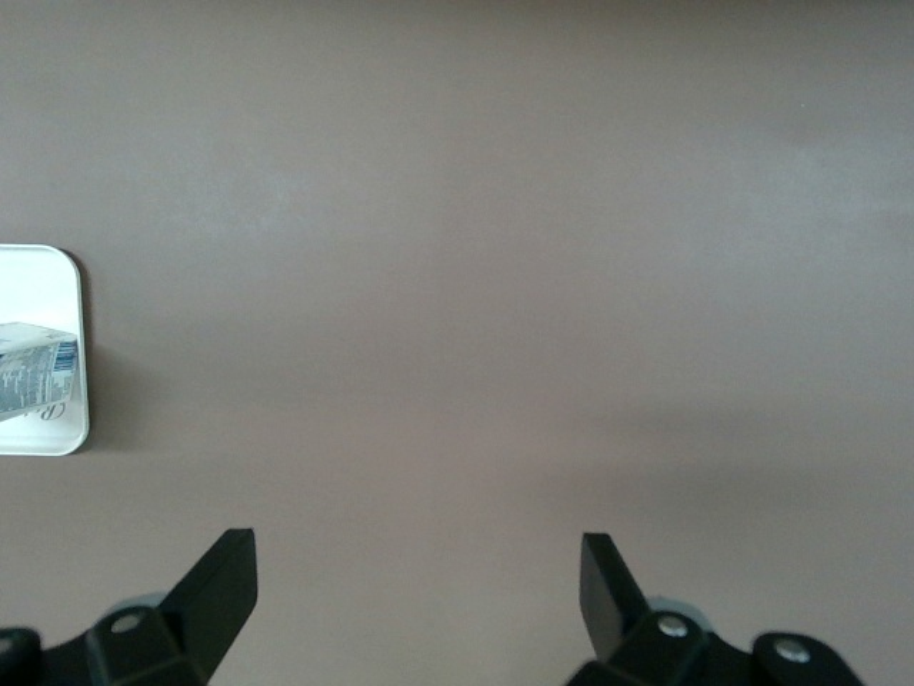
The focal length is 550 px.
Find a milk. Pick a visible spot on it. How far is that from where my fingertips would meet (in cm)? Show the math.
Where the fingertips would meet: pixel (424, 546), depth ≈ 16.4 cm
Milk: pixel (30, 366), depth ≈ 52.1 cm
Forward = object depth - fingertip depth = 52.1 - 16.4 = 35.7 cm
Right of the fingertips ≈ -39.9 cm
Down from the fingertips ≈ -3.9 cm
Straight-line distance = √(forward² + right² + down²) = √(35.7² + (-39.9)² + (-3.9)²) = 53.7 cm
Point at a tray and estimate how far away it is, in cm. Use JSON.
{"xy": [36, 415], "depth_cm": 58.1}
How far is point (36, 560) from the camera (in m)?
0.609
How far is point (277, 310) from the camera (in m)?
0.572
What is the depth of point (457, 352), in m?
0.575
